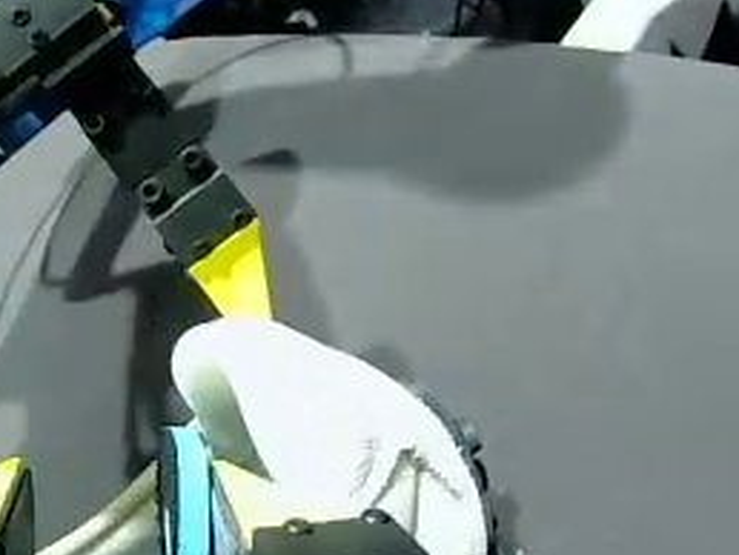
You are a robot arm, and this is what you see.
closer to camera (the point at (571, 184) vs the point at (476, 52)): the point at (571, 184)
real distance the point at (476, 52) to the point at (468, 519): 0.355 m
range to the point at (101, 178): 0.525 m
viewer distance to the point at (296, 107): 0.452 m
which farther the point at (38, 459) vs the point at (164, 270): the point at (164, 270)
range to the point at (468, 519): 0.102 m
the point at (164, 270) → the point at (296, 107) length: 0.171 m
